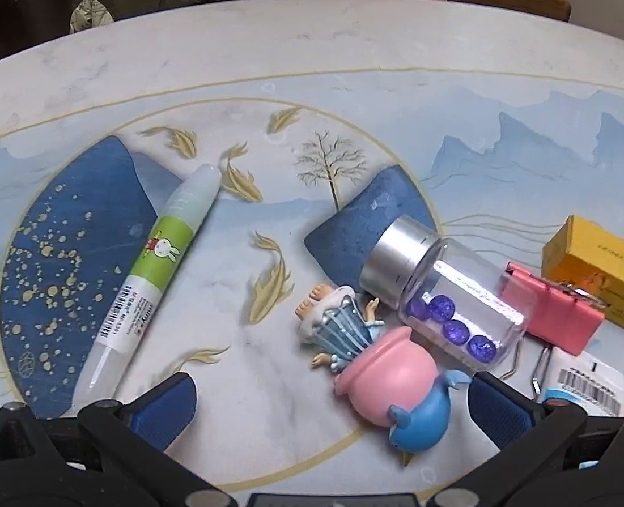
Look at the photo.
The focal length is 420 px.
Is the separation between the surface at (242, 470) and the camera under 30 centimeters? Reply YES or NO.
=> YES
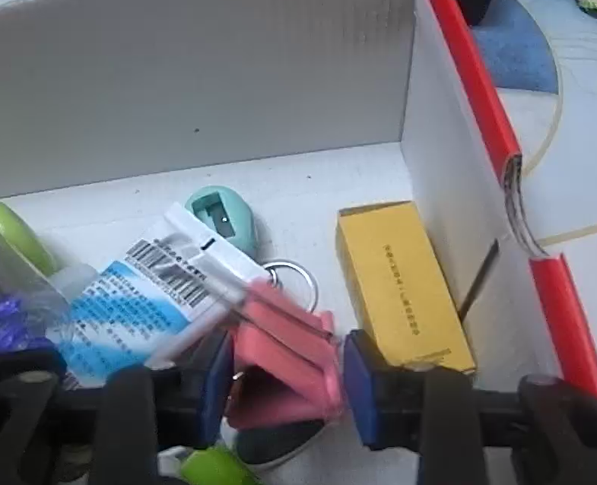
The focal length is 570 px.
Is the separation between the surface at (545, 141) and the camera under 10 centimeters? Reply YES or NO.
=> NO
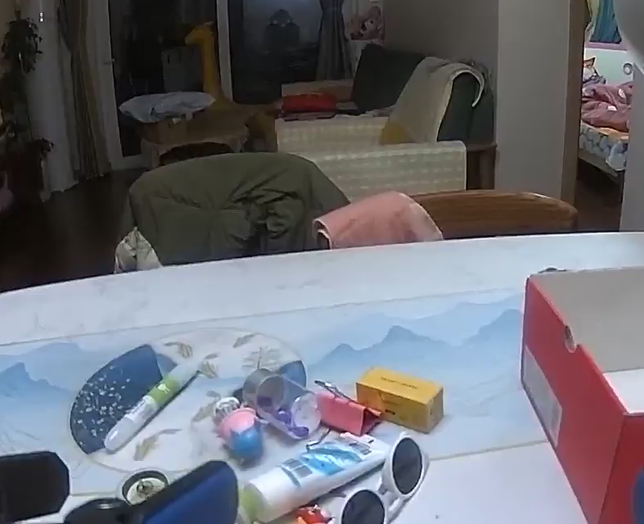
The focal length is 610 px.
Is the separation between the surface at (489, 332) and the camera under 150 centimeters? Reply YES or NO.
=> YES
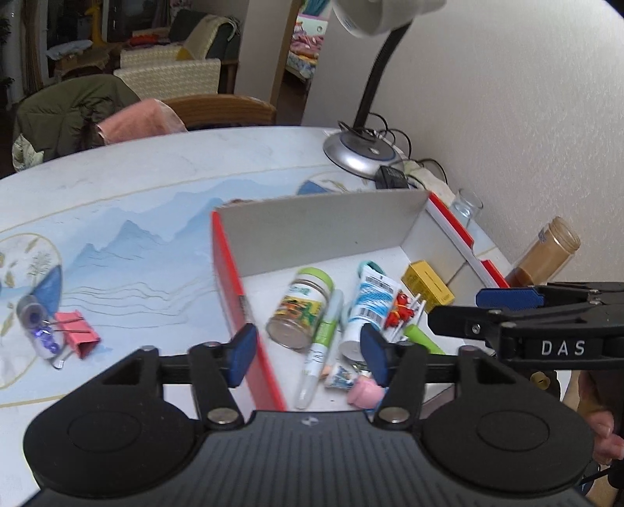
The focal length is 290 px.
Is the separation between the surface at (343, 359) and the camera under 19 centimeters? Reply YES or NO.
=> NO
